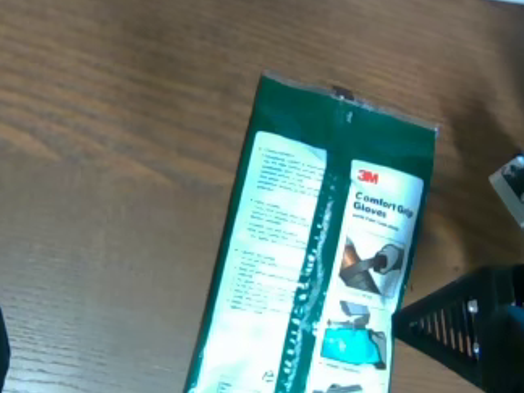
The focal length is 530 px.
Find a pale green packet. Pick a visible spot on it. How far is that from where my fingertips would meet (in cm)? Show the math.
Where the fingertips would meet: pixel (234, 333), depth ≈ 9.5 cm
Pale green packet: pixel (291, 359), depth ≈ 34.0 cm
Ahead = object depth - fingertip depth = 34.0 - 9.5 = 24.5 cm
Right of the fingertips ≈ 3.4 cm
Down from the fingertips ≈ 10.4 cm
Straight-line distance = sqrt(ahead^2 + right^2 + down^2) = sqrt(24.5^2 + 3.4^2 + 10.4^2) = 26.8 cm
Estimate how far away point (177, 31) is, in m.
0.368
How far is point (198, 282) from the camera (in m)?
0.347
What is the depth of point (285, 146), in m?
0.368
